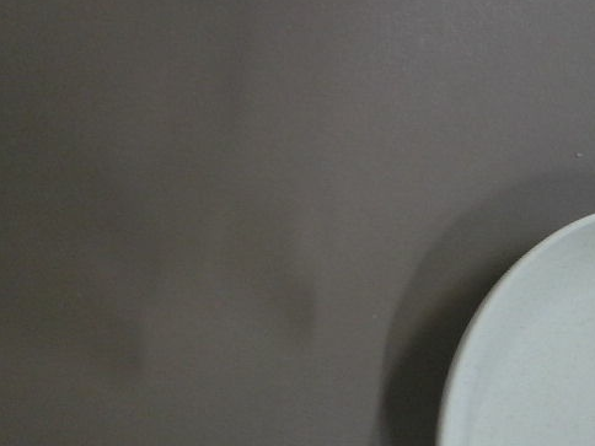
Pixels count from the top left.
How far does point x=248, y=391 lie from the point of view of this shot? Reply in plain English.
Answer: Depth: 214 mm.
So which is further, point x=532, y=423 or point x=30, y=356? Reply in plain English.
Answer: That's point x=532, y=423.
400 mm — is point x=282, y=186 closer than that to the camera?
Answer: Yes.
